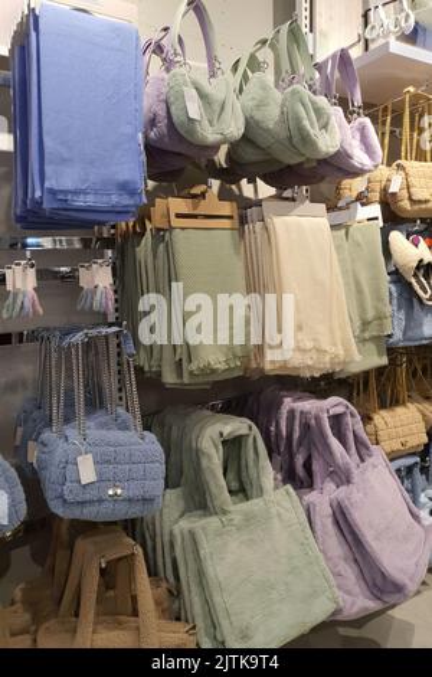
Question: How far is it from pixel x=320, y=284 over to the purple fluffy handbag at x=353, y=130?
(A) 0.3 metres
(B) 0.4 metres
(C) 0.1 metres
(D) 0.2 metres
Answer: (B)

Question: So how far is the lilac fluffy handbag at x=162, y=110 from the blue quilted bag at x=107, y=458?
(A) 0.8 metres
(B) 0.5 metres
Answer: (A)

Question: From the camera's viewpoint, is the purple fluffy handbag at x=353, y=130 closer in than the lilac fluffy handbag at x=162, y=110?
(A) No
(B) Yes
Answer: (A)

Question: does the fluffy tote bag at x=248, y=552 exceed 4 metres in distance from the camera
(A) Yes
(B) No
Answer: (B)

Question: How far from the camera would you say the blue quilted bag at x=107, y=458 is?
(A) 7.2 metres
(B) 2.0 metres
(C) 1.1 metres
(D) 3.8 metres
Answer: (B)

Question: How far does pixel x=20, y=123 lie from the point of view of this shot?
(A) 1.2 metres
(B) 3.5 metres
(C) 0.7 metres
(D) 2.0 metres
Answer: (D)

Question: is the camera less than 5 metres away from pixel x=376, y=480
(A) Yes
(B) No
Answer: (A)

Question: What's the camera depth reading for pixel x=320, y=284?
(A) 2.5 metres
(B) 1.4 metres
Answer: (A)

